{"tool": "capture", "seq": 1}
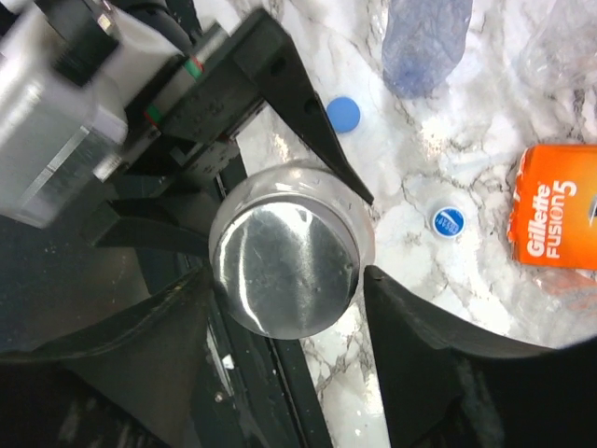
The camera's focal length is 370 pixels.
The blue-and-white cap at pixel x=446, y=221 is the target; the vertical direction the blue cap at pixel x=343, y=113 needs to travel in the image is down.
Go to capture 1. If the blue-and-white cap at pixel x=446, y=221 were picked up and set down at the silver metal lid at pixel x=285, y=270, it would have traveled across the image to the left.
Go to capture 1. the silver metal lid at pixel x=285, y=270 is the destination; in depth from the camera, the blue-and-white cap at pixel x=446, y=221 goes closer
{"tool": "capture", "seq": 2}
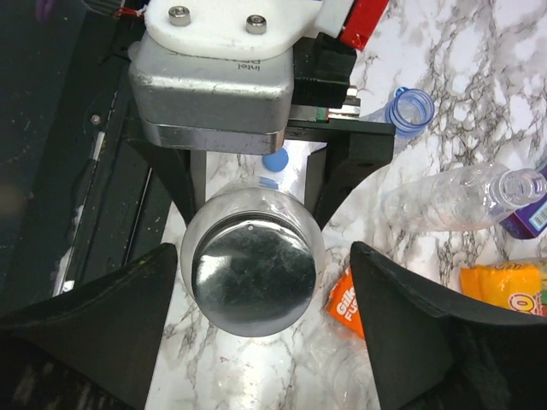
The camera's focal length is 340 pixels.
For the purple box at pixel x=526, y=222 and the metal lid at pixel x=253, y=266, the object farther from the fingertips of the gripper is the purple box.
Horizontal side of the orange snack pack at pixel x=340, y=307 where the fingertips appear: left
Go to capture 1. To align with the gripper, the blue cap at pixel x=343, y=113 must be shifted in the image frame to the left.
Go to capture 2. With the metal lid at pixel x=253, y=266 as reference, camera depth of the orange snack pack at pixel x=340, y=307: farther.
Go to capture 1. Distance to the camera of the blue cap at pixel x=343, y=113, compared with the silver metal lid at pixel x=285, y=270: farther.
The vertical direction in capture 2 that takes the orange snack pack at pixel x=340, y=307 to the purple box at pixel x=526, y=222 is up.
